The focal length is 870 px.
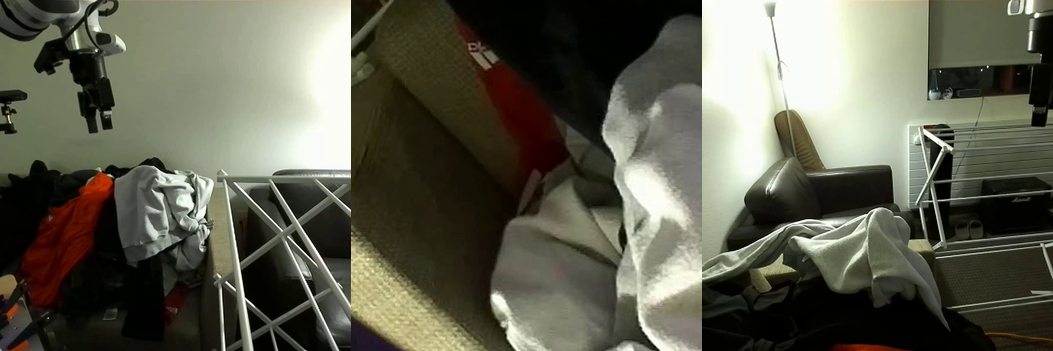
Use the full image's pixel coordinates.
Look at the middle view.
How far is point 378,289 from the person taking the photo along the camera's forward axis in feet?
2.432

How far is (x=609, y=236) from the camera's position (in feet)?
2.535

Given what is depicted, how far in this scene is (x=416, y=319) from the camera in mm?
754

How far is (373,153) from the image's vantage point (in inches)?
31.29

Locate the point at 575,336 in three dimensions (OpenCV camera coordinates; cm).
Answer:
(3.6, 13.0, 75.9)

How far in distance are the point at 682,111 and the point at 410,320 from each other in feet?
0.985

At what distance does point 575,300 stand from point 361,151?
0.222 metres

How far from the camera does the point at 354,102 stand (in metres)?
0.892

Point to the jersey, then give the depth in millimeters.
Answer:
[668,209], 564 millimeters

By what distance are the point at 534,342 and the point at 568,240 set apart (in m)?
0.093

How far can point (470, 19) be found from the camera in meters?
0.743

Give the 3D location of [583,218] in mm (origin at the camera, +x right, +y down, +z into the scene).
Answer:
(45, 35, 782)

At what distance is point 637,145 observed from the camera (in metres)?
0.623

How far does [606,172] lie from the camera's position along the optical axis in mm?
839

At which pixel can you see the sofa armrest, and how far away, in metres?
(418, 222), 0.791 metres

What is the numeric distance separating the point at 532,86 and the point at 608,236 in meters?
0.145
